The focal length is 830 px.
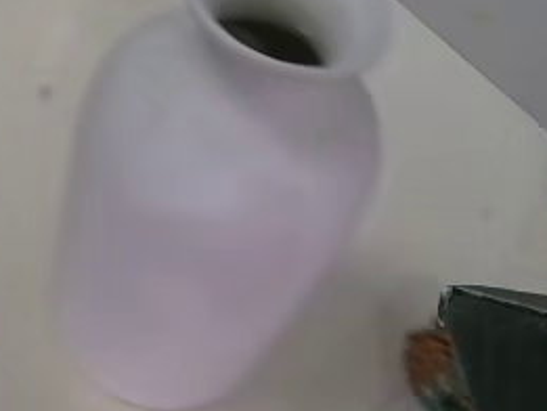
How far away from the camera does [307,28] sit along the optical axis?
19.9 centimetres

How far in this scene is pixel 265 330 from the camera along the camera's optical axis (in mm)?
246

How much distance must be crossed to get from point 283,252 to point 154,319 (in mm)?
44

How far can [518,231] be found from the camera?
0.367 meters

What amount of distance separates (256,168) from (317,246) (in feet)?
0.110

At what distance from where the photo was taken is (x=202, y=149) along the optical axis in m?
0.191

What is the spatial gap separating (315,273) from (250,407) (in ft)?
0.214

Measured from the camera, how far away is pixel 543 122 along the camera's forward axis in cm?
41.8

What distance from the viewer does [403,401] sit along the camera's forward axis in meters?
0.292

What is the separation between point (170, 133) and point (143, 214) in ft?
0.070

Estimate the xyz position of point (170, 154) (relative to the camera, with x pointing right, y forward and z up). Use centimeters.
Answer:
(-2.4, 19.0, 1.2)

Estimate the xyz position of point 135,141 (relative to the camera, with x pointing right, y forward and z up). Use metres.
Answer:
(-0.032, 0.190, 0.015)

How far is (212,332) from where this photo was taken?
0.235 m

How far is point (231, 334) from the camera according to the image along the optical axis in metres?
0.239

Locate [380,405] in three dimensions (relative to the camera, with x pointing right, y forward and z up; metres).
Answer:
(0.035, 0.288, -0.068)

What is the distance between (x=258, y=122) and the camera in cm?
19.2
